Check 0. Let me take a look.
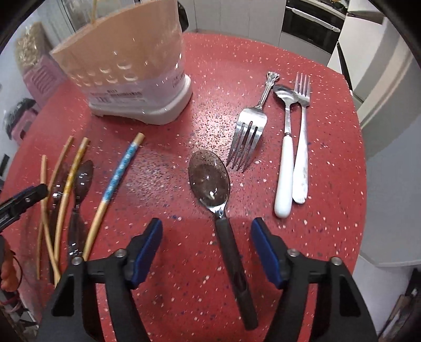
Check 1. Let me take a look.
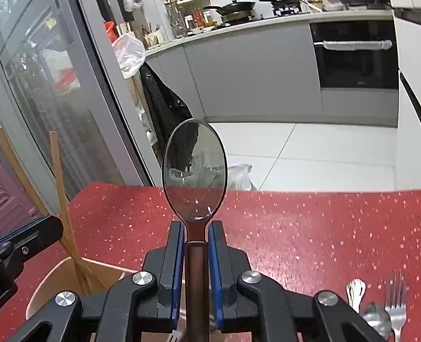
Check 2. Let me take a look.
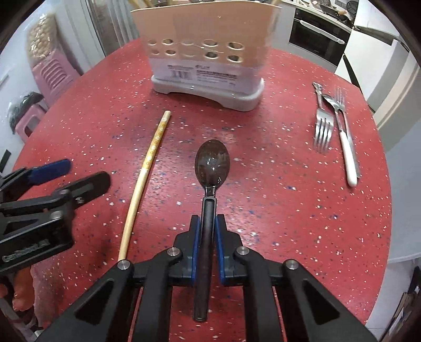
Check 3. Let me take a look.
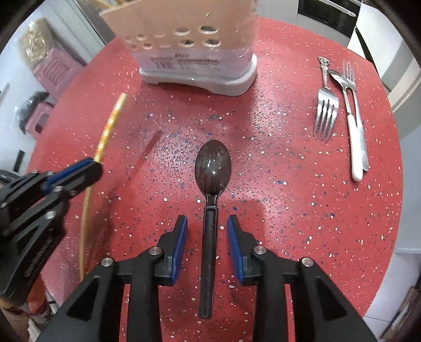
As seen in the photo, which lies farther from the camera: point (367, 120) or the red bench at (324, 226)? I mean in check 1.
point (367, 120)

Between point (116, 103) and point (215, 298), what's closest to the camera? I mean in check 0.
point (215, 298)

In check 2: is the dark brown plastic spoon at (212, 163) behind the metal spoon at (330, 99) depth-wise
no

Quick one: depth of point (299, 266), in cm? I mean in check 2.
approx. 6.1 centimetres

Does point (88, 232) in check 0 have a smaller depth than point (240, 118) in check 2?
yes

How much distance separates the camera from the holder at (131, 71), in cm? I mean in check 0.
approx. 10.3 centimetres

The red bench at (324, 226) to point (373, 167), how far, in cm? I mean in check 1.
approx. 112.2 centimetres

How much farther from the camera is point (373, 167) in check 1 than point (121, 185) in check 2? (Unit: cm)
100.3 centimetres

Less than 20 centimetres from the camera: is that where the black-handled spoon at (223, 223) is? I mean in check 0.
yes

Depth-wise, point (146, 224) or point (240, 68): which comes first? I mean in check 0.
point (146, 224)

